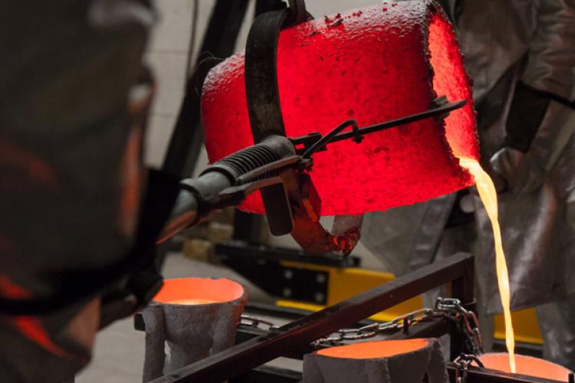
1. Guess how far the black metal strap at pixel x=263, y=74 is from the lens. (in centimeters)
192.6 centimeters
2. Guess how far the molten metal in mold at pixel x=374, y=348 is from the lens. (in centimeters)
220.3 centimeters
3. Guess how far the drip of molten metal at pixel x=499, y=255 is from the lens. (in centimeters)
251.3 centimeters
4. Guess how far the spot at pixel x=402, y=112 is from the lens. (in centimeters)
197.6 centimeters
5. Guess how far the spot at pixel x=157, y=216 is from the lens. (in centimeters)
157.5 centimeters
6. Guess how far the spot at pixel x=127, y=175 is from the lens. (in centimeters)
147.0 centimeters
